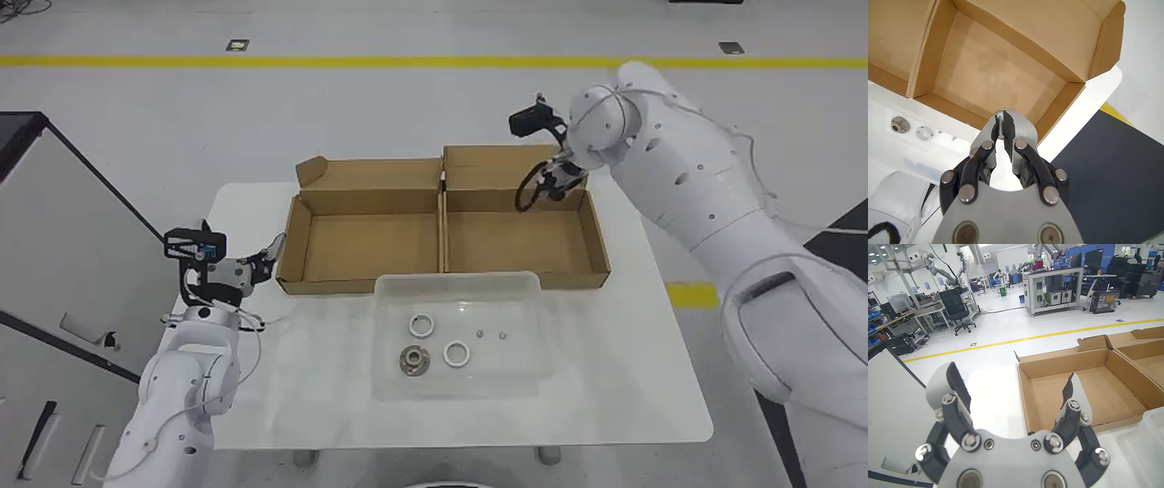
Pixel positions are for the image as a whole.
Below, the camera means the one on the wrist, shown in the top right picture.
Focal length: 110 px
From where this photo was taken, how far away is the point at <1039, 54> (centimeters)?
22.9 cm or so.
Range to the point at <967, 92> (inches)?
The camera is 11.6 in from the point at <967, 92>.
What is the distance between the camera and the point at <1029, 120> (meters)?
0.329 m.
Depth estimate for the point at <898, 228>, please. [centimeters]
Maybe 31.7 cm.
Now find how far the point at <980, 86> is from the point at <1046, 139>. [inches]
They're about 10.1 in apart.
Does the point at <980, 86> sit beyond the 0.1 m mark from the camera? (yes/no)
Yes
